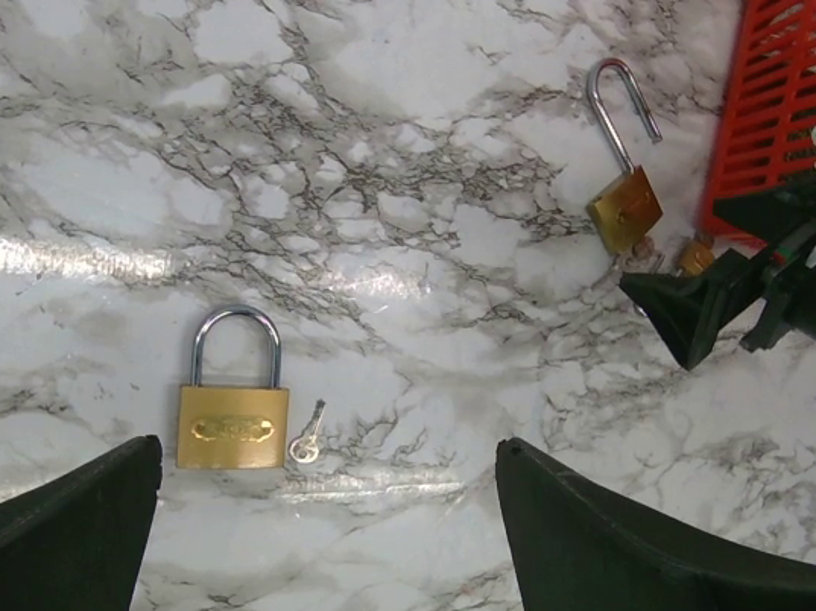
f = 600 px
camera range to the glossy red plastic basket (centimetres) = 43.8
the brass padlock at (231, 426) width, estimated (centimetres) = 6.0
the brass padlock at (231, 426) depth from viewpoint (centimetres) = 36.0
approx. length of the brass padlock at (231, 426) (centimetres) = 10.0
3D dist the glossy red plastic basket at (781, 79) to the brass padlock at (231, 426) (centimetres) = 47.2
